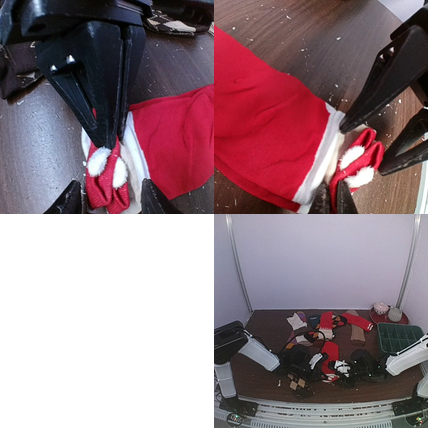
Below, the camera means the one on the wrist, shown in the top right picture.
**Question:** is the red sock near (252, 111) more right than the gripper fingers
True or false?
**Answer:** false

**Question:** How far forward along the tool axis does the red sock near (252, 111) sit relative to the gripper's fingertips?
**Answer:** 1.5 cm

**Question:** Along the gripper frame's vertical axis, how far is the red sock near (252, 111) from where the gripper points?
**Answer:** up by 5.0 cm

